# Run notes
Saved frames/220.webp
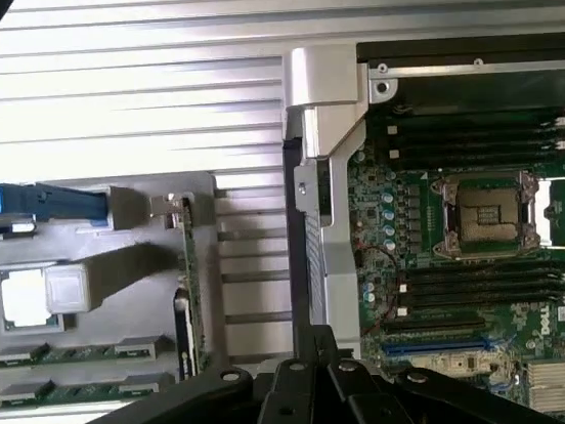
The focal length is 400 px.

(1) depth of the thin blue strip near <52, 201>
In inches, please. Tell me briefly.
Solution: Maybe 10.1 inches.
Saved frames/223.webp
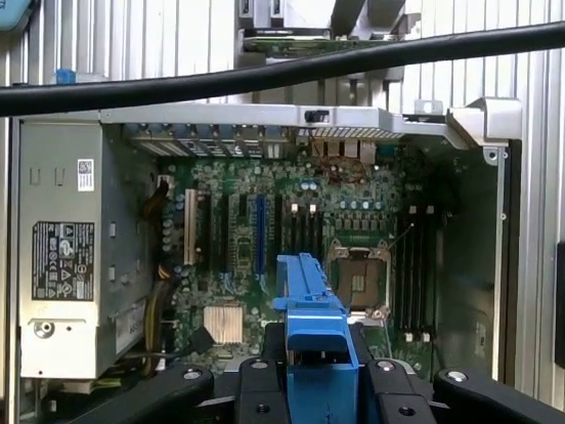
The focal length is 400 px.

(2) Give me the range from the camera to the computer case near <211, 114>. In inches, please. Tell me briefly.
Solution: 12.7 inches or so.
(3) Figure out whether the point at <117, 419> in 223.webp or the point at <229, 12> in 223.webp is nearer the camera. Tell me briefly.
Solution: the point at <117, 419> in 223.webp
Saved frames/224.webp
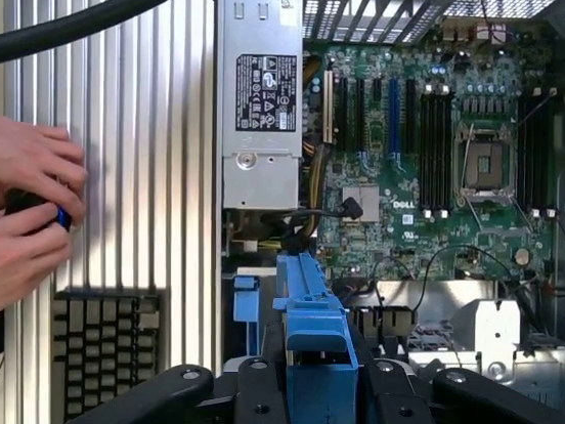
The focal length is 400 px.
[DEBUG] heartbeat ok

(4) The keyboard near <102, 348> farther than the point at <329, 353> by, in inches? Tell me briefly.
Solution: About 13.5 inches further away.
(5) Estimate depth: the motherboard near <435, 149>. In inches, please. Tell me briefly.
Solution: It's 19.5 inches away.
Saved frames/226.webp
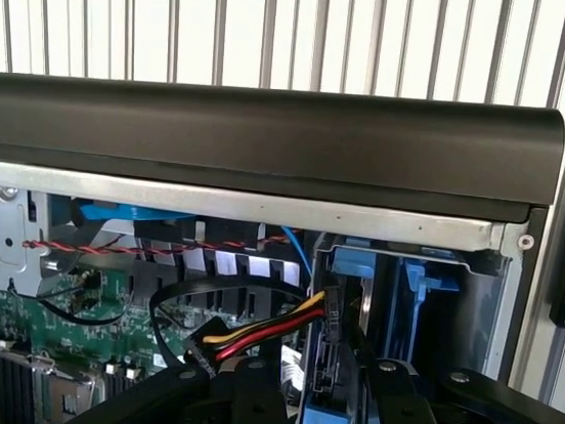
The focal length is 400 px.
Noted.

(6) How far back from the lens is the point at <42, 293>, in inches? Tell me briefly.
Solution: Approximately 10.7 inches.
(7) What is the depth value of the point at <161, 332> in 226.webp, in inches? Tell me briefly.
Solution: Around 13.6 inches.
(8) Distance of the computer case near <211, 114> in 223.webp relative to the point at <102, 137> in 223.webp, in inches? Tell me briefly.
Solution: About 3.6 inches.
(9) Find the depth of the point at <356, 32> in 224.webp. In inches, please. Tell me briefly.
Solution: Depth: 18.3 inches.
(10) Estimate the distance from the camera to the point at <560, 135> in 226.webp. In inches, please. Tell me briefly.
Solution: Close to 4.9 inches.
